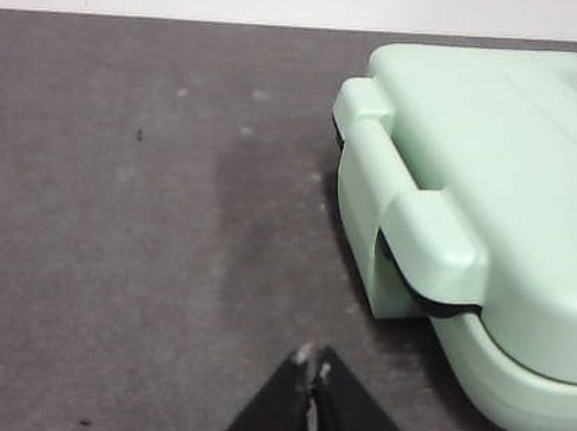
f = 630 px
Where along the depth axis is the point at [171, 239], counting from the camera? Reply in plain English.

The point at [171, 239] appears at a camera distance of 34.9cm.

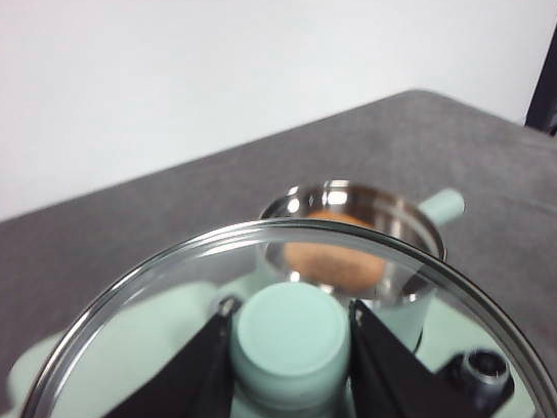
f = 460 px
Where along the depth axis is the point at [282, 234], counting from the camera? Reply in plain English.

The point at [282, 234] appears at a camera distance of 19.9cm.

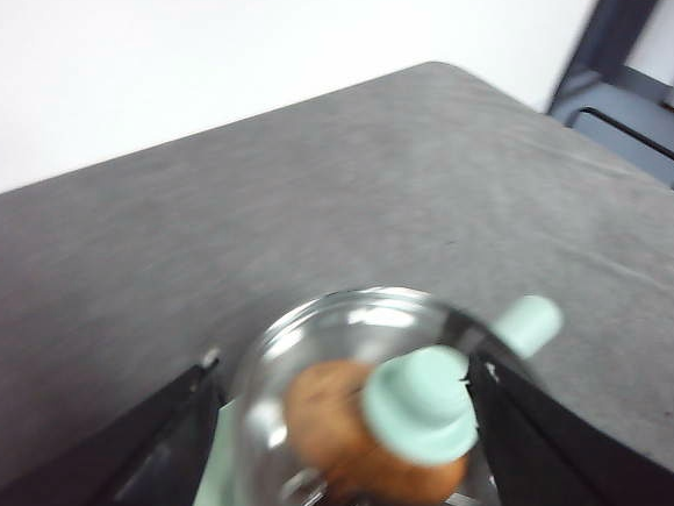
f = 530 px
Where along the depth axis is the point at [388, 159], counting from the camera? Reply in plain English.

The point at [388, 159] appears at a camera distance of 64.0cm.

